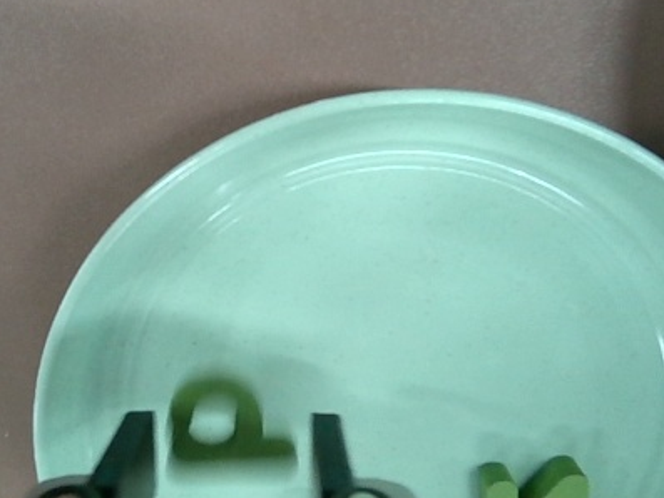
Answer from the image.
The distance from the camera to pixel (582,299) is 183 millimeters.
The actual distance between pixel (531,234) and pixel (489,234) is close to 11 millimeters.
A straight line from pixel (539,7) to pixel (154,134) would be 105 millimeters long.
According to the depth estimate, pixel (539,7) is 167 millimeters from the camera.
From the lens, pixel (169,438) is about 192 millimeters away.
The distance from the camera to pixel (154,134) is 173 millimeters.
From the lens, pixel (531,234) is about 177 millimeters away.
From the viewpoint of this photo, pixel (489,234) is 178 millimeters away.
